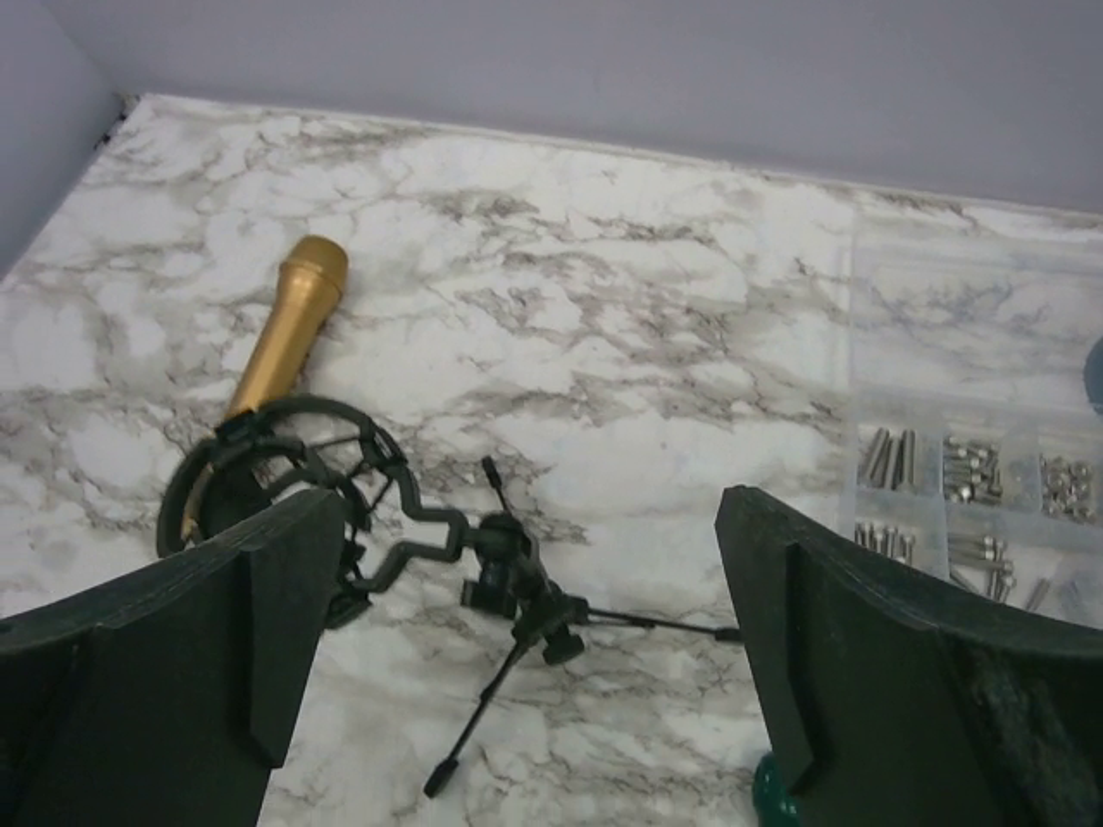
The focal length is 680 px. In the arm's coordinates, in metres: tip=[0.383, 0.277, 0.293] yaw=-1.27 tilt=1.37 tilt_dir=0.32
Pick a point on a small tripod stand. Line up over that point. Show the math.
Small tripod stand: pixel (510, 584)
Where the gripper would land: (599, 678)
Gap right in the picture ~ -0.020 m
Gap up in the picture ~ 0.008 m
Picture right, in the arm's axes = (cos(yaw), sin(yaw)) = (cos(-1.27), sin(-1.27)) = (0.296, -0.955)
Picture up, in the arm's axes = (-sin(yaw), cos(yaw)) = (0.955, 0.296)
Move = gap right * picture right + gap up * picture up = -0.020 * (0.296, -0.955) + 0.008 * (0.955, 0.296) = (0.002, 0.021) m
New position = tip + move = (0.383, 0.277) + (0.002, 0.021) = (0.385, 0.298) m
Distance to move = sqrt(0.002**2 + 0.021**2) = 0.021 m
Lined up to begin with (within 0.02 m)? 0.021 >= 0.02, so no
